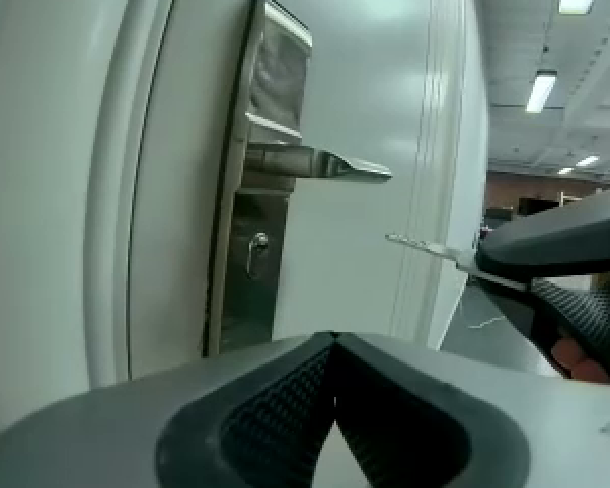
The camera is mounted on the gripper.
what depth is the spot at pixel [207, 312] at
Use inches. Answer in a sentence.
The distance from the camera to the spot at pixel [207, 312] comes out to 9 inches.
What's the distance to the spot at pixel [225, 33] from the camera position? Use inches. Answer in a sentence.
In camera coordinates, the spot at pixel [225, 33] has a depth of 7 inches.
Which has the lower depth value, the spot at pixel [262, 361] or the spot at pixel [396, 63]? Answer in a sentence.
Between the spot at pixel [262, 361] and the spot at pixel [396, 63], the one that comes first in depth is the spot at pixel [262, 361].
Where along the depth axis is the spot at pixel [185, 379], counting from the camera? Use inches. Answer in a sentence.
The spot at pixel [185, 379] appears at a camera distance of 3 inches.
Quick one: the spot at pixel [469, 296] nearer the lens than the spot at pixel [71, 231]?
No.
